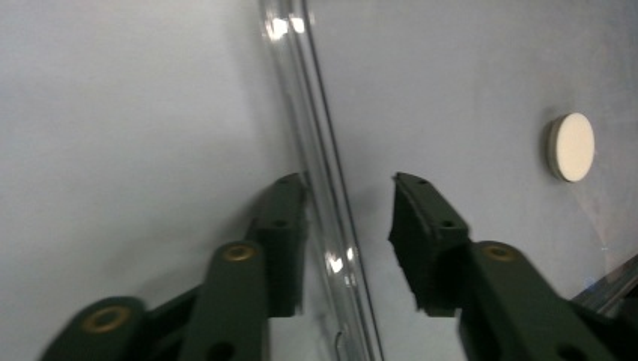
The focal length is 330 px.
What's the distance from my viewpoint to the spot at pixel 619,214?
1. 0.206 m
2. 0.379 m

1.

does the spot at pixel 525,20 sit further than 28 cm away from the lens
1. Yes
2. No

2.

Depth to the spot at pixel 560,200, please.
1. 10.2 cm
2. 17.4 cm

2.

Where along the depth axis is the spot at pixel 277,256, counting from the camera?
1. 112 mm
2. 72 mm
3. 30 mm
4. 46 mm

2.

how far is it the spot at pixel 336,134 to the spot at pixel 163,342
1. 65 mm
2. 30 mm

1.

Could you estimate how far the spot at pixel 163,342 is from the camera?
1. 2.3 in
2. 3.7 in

1.

